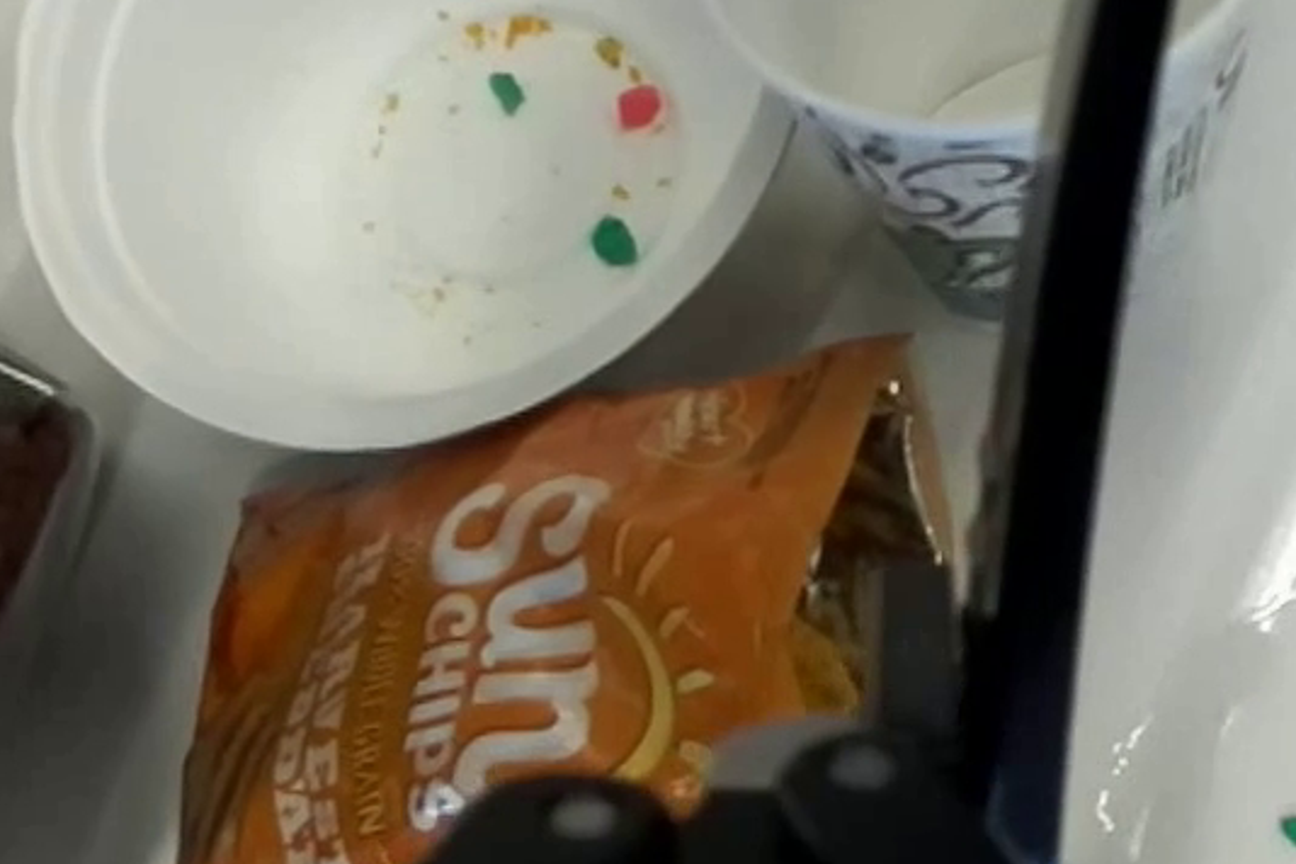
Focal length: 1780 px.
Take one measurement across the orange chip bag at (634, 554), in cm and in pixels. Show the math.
Real size ≈ 14.8 cm
Opposite edges: (182, 823), (906, 393)
Size in the image = √((906 - 182)² + (823 - 393)²) = 842 px
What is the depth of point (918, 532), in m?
0.310
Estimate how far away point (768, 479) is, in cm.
26.6
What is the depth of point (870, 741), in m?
0.127
